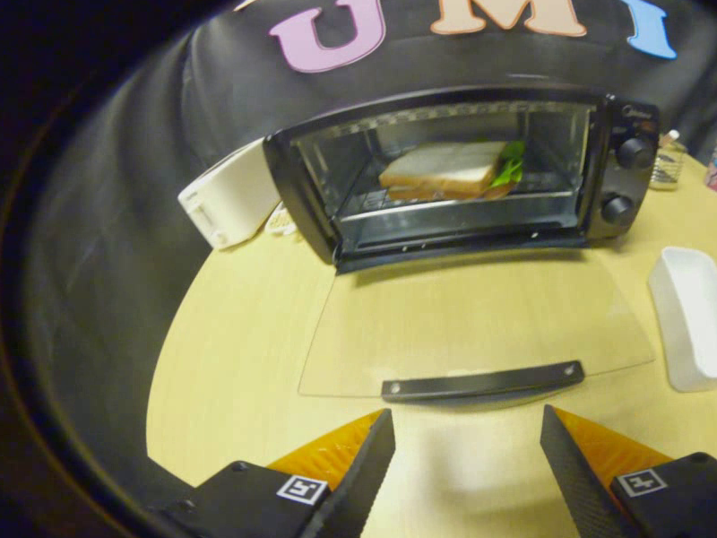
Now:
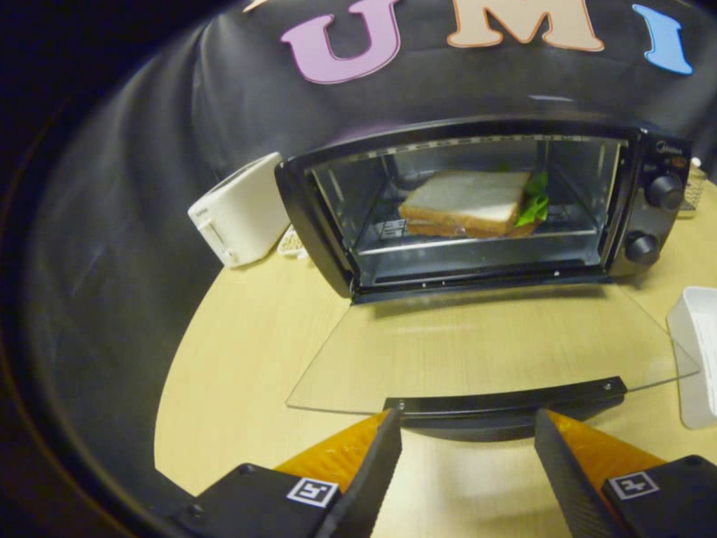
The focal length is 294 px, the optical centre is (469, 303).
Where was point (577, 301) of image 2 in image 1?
[557, 264]
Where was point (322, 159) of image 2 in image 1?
[306, 131]
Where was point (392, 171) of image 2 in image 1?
[375, 148]
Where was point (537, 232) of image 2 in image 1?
[513, 194]
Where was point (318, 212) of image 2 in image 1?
[303, 181]
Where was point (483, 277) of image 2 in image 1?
[462, 240]
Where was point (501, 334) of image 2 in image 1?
[481, 295]
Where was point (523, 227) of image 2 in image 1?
[499, 188]
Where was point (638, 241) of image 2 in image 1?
[613, 202]
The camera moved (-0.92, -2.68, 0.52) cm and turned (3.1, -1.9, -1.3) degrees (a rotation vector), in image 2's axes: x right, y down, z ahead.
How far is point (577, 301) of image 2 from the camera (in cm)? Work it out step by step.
In image 1: (557, 264)
Lens distortion: too large to triangulate
Depth by eye ≈ 29.6 cm
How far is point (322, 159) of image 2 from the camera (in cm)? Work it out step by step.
In image 1: (306, 131)
Lens distortion: too large to triangulate
Depth by eye ≈ 17.4 cm
